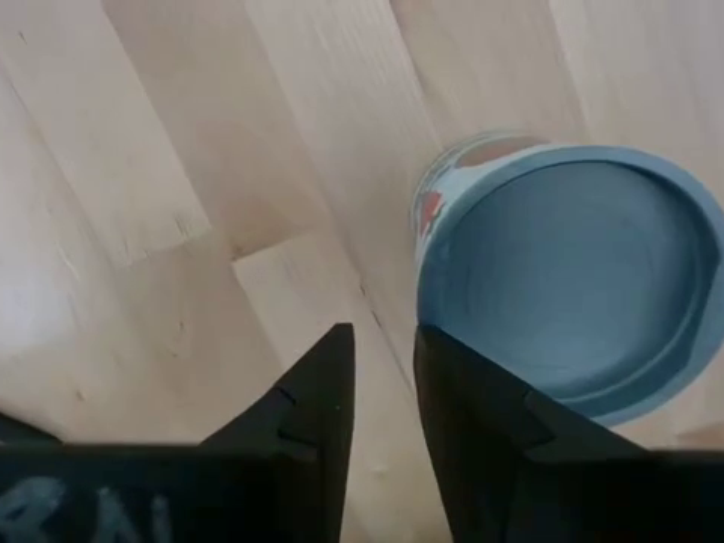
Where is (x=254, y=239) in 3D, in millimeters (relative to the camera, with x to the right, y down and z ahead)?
(-42, -13, 189)

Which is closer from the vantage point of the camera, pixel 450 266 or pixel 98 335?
pixel 450 266

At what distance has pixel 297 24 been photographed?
0.168m

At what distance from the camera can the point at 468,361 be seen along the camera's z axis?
0.283 ft

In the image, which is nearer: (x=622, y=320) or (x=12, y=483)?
(x=12, y=483)

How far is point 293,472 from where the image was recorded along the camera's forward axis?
0.140 feet

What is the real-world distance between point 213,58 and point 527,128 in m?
0.114

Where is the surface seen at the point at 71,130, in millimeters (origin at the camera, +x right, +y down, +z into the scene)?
(-110, -54, 180)

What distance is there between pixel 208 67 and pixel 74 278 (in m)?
0.102

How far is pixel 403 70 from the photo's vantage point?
0.560ft

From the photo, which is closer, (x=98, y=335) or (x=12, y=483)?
(x=12, y=483)

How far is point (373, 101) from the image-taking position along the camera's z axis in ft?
0.571

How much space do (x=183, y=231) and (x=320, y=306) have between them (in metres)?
0.061

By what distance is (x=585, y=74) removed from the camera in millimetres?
169

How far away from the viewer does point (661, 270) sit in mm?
114

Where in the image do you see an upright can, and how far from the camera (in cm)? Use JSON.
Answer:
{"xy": [582, 272], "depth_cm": 11.5}

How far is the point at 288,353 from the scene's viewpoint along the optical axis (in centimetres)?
20.1
